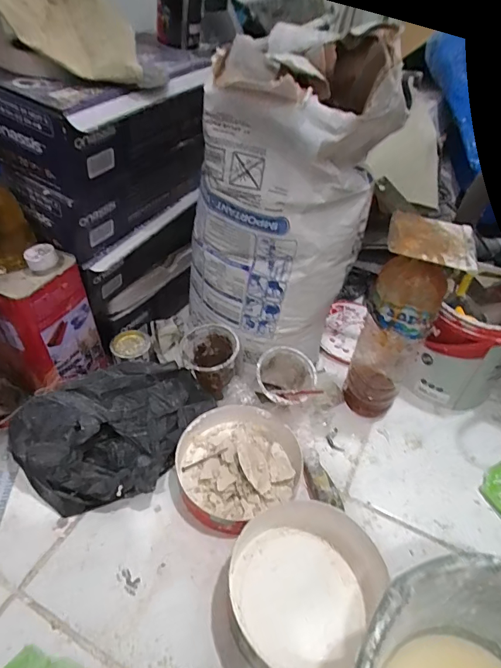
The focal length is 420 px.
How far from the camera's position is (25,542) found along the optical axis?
0.528m

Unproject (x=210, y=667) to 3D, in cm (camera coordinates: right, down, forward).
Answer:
(-4.2, 35.6, 44.5)

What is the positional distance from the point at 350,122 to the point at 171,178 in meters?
0.332

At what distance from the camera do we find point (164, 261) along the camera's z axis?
81.6 centimetres

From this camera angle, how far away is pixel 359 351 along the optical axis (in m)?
0.672

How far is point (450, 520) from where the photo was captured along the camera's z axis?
0.580 metres

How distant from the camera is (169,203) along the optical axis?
0.711 metres

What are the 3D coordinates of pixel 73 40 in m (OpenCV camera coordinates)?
(-0.208, -0.346, 0.491)

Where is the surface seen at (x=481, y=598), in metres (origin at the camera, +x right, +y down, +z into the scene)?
(0.222, 0.254, 0.401)

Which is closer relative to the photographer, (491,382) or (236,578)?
(236,578)

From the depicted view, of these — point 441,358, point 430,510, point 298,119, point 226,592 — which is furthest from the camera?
point 441,358

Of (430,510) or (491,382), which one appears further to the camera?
(491,382)

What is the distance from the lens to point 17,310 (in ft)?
1.720

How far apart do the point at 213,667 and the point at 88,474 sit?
0.269m

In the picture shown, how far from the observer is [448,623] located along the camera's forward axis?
0.424m

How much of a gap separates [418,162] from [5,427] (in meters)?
0.884

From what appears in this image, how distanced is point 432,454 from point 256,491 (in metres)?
0.294

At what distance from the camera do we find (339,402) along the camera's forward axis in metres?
0.724

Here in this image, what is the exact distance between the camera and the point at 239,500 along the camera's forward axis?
1.852 feet

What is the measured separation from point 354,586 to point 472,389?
37.2 centimetres

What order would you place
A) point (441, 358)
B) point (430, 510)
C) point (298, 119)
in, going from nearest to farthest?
point (298, 119) < point (430, 510) < point (441, 358)

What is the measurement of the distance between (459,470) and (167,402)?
0.463 metres

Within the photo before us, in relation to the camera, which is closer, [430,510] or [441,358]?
[430,510]
